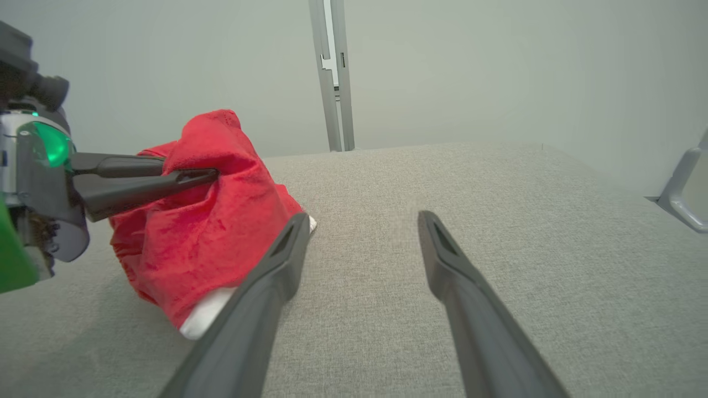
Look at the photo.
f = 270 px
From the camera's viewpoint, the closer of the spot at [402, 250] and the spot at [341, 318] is the spot at [341, 318].
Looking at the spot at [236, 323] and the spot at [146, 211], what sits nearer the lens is the spot at [236, 323].
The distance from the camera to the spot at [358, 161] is 445 millimeters.
